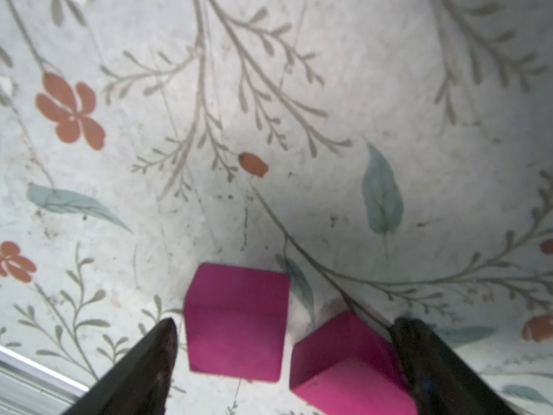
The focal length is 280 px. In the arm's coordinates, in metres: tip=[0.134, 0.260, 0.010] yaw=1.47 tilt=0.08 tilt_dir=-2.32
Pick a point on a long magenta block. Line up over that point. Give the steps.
Long magenta block: pixel (347, 372)
Where the gripper would land: (298, 325)
Error right in the image ≈ 0.016 m
Error up in the image ≈ -0.001 m
Image right, in the arm's axes = (cos(yaw), sin(yaw)) = (cos(1.47), sin(1.47)) = (0.101, 0.995)
Image up, in the arm's axes = (-sin(yaw), cos(yaw)) = (-0.995, 0.101)
Move = error right · image right + error up · image up = 0.016 · (0.101, 0.995) + (-0.001) · (-0.995, 0.101) = (0.003, 0.016) m
Target = tip + move = (0.134, 0.260) + (0.003, 0.016) = (0.137, 0.276) m
Length of the move = √(0.003² + 0.016²) = 0.016 m
Lined up before the move (within 0.02 m)? 0.016 < 0.02, so yes
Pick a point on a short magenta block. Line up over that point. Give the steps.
Short magenta block: pixel (237, 324)
Where the gripper would land: (298, 325)
Error right in the image ≈ -0.017 m
Error up in the image ≈ 0.016 m
Image right, in the arm's axes = (cos(yaw), sin(yaw)) = (cos(1.47), sin(1.47)) = (0.101, 0.995)
Image up, in the arm's axes = (-sin(yaw), cos(yaw)) = (-0.995, 0.101)
Move = error right · image right + error up · image up = -0.017 · (0.101, 0.995) + 0.016 · (-0.995, 0.101) = (-0.018, -0.015) m
Target = tip + move = (0.134, 0.260) + (-0.018, -0.015) = (0.116, 0.245) m
Length of the move = √((-0.018)² + (-0.015)²) = 0.023 m
Lined up before the move (within 0.02 m)? 0.023 ≥ 0.02, so no
